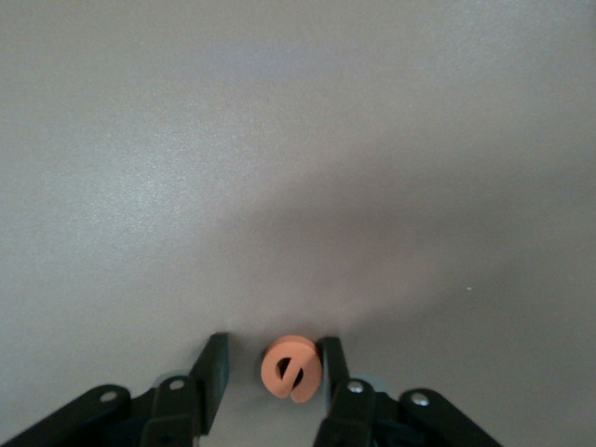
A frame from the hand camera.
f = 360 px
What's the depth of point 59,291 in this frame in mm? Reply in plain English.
The distance between the lens and point 59,291 is 156 mm.
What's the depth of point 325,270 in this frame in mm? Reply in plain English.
The distance between the lens and point 325,270 is 153 mm.
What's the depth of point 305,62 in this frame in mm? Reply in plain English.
The distance between the lens and point 305,62 is 146 mm.
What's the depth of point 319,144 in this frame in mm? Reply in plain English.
The distance between the lens and point 319,144 is 149 mm.
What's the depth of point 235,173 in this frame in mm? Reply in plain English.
The distance between the lens and point 235,173 is 150 mm.
